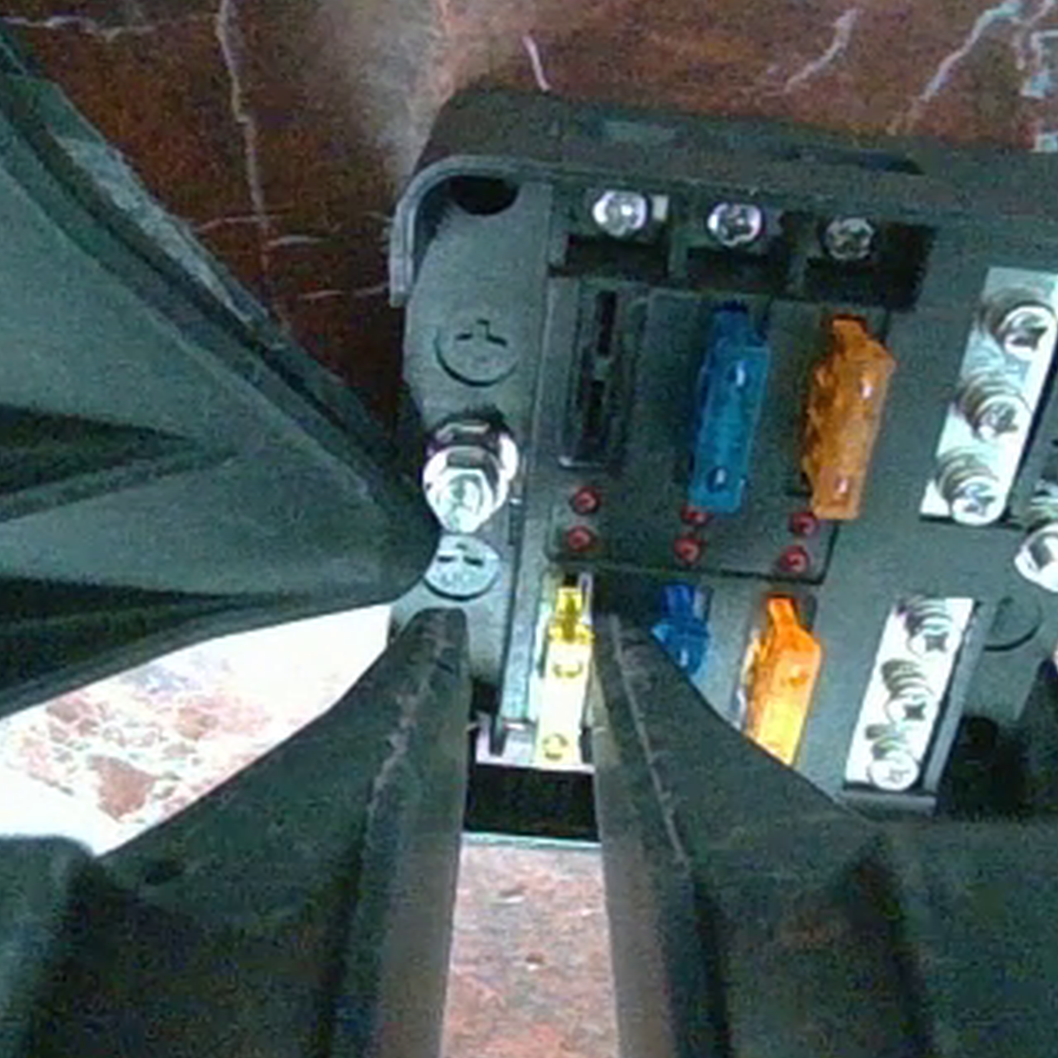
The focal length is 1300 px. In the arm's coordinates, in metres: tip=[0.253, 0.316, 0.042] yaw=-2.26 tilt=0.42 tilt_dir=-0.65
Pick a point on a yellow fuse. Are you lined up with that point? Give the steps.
Yellow fuse: pixel (560, 633)
Spot straight below the gripper: (491, 609)
Gap right in the picture ~ 0.008 m
Gap up in the picture ~ -0.001 m
Picture right, in the arm's axes = (cos(yaw), sin(yaw)) = (cos(-2.26), sin(-2.26)) = (-0.636, -0.772)
Picture up, in the arm's axes = (-sin(yaw), cos(yaw)) = (0.772, -0.636)
Move = gap right * picture right + gap up * picture up = 0.008 * (-0.636, -0.772) + (-0.001) * (0.772, -0.636) = (-0.006, -0.006) m
New position = tip + move = (0.253, 0.316) + (-0.006, -0.006) = (0.247, 0.310) m
Length of the move = sqrt((-0.006)**2 + (-0.006)**2) = 0.008 m
Lined up (within 0.02 m)? 0.008 < 0.02, so yes
